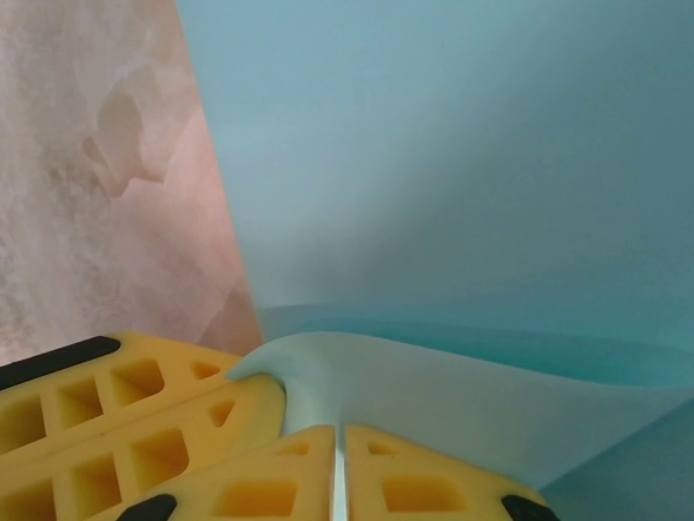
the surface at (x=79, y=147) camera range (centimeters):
15
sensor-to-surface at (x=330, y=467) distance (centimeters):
7
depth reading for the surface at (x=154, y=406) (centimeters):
9
